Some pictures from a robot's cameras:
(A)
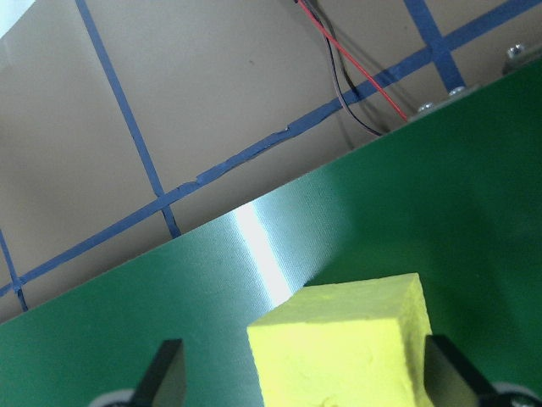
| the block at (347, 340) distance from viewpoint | 5.5 in |
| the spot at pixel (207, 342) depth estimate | 9.8 in |
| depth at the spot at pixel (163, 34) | 12.7 in |
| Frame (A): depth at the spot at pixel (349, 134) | 10.4 in |
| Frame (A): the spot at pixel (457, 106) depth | 6.8 in |
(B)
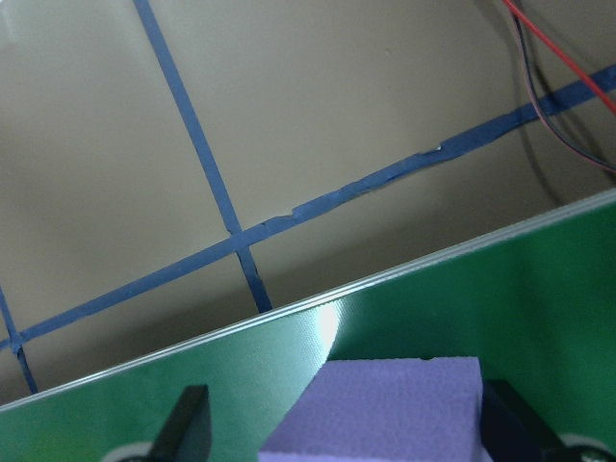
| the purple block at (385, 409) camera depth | 5.7 in |
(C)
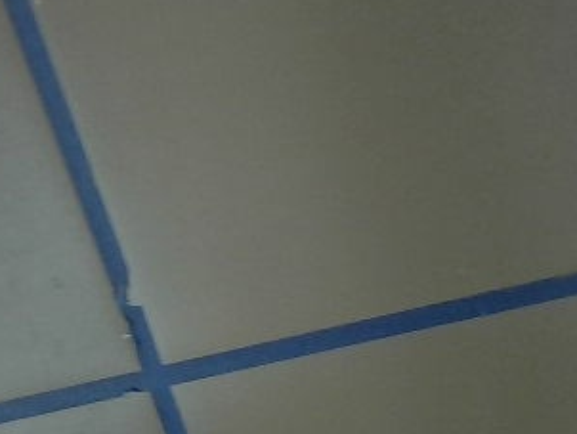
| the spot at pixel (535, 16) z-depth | 13.1 in |
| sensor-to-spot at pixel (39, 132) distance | 14.6 in |
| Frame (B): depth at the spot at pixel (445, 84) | 8.8 in |
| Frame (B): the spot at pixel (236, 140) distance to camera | 10.7 in |
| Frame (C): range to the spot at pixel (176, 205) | 14.7 in |
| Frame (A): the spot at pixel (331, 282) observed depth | 8.2 in |
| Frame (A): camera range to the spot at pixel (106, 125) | 14.2 in |
